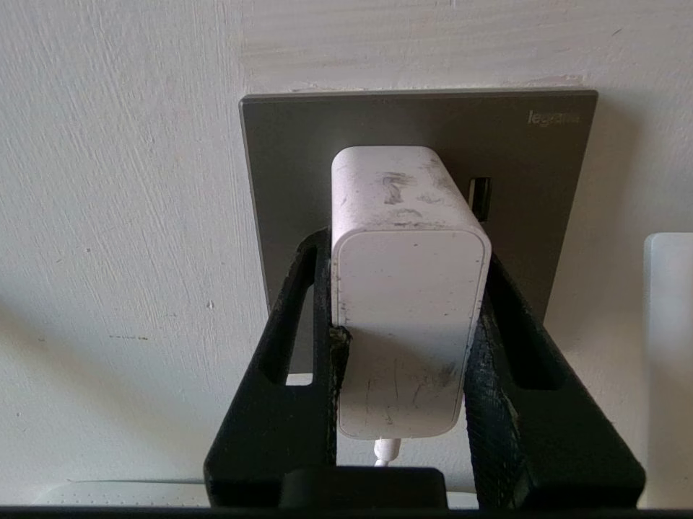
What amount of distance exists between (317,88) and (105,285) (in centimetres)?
10.1

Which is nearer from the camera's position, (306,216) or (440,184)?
(440,184)

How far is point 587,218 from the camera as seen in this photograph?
5.25 inches

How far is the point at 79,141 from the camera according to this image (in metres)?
0.14

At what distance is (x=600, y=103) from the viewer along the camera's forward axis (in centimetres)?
11.9

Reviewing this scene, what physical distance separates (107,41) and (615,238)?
14.9 centimetres

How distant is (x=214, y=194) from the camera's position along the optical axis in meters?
0.14

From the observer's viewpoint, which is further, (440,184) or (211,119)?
(211,119)

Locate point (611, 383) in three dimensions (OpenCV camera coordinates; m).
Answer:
(0.095, 0.044, 0.166)

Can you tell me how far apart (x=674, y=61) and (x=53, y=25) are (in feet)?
0.51

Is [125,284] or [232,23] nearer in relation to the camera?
[232,23]

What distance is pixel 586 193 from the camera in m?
0.13

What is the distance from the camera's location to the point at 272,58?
120mm

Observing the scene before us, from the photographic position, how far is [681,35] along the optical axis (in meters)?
0.11

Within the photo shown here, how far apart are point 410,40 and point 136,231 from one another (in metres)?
0.10

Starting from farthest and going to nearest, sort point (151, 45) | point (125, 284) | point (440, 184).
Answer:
point (125, 284)
point (151, 45)
point (440, 184)

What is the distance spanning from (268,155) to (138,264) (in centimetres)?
6.4

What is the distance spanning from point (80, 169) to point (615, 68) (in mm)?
149

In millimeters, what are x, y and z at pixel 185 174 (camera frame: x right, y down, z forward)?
(-46, -25, 137)

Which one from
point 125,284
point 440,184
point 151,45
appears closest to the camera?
point 440,184

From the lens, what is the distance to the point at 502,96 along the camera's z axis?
4.52 inches

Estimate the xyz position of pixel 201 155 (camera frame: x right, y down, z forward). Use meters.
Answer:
(-0.041, -0.029, 0.133)

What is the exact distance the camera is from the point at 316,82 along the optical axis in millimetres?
121
